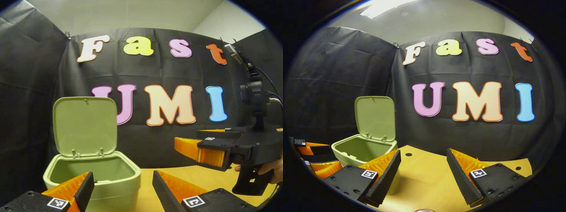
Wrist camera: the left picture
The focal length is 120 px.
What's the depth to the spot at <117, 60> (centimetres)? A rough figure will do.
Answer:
I'd estimate 81 centimetres.
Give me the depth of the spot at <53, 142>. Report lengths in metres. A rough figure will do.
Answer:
About 0.67 metres from the camera.
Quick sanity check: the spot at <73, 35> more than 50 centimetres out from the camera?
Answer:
Yep
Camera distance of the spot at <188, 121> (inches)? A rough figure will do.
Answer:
Looks like 29 inches.
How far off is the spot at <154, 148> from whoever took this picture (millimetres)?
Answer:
730 millimetres or so.
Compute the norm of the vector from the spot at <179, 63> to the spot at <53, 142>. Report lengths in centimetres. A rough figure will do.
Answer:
Close to 113 centimetres.
